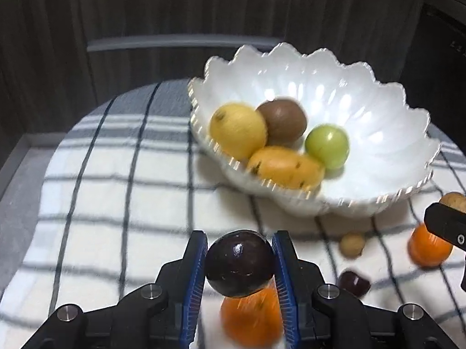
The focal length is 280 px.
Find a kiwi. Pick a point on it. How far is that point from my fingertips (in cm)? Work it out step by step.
Where the fingertips would meet: at (238, 240), depth ≈ 13.1 cm
Kiwi: at (284, 117), depth ≈ 29.1 cm
Ahead = object depth - fingertip depth = 29.1 - 13.1 = 16.0 cm
Right of the fingertips ≈ 4.8 cm
Down from the fingertips ≈ -8.6 cm
Straight-line distance = √(ahead² + right² + down²) = √(16.0² + 4.8² + (-8.6)²) = 18.8 cm
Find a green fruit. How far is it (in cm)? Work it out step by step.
Location: (328, 143)
Edge pixels: (311, 130), (346, 158)
Span in the image = √((346 - 311)² + (158 - 130)²) = 45 px
Real span ≈ 4.6 cm
Distance from the camera = focal length × real span / span in the image = 280 × 4.6 / 45 = 28.6 cm
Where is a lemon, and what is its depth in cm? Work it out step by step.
Location: (238, 129)
Edge pixels: (220, 106), (257, 150)
Span in the image = √((257 - 220)² + (150 - 106)²) = 57 px
Real span ≈ 5.3 cm
Distance from the camera = focal length × real span / span in the image = 280 × 5.3 / 57 = 26.0 cm
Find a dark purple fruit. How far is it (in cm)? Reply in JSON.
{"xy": [241, 260], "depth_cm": 9.9}
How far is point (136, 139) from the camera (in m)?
0.326
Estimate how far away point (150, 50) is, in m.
0.747
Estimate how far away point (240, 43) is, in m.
0.752
